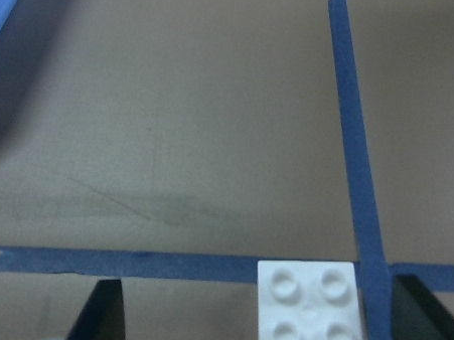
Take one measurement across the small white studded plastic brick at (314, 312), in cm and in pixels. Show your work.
Actual size ≈ 3.1 cm
Endpoints: (259, 312), (358, 312)
Size in pixels = 358 − 259 = 99 px
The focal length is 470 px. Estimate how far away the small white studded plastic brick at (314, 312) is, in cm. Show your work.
Depth = focal length × actual size / size in pixels = 470 × 3.1 / 99 = 14.7 cm
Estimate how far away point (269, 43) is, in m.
0.242
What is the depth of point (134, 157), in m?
0.206
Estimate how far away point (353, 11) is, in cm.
25.3
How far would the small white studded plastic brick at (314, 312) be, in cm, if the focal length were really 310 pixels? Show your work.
Depth = focal length × actual size / size in pixels = 310 × 3.1 / 99 = 9.7 cm
